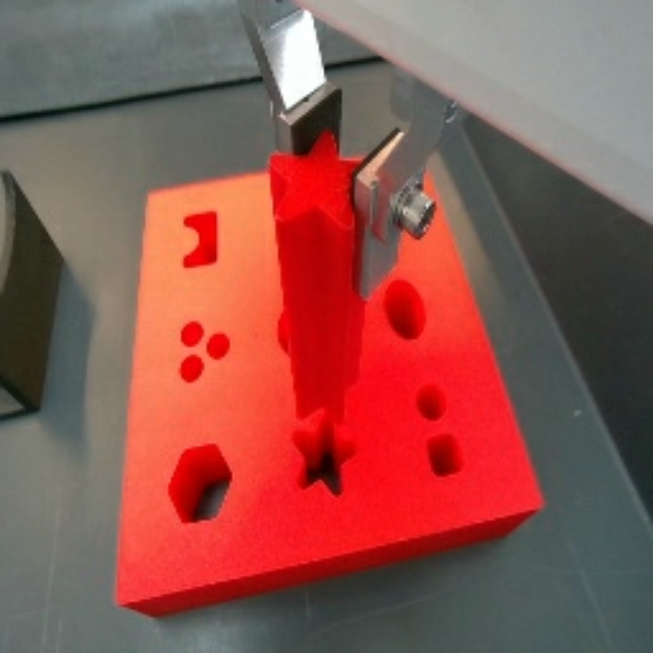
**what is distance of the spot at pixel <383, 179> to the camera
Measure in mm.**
114 mm

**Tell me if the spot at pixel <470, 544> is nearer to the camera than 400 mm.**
Yes

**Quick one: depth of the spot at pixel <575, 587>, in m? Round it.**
0.24 m

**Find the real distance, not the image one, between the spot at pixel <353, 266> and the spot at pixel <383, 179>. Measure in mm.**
30 mm

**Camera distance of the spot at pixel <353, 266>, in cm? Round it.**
14 cm

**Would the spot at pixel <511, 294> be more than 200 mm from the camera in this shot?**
Yes

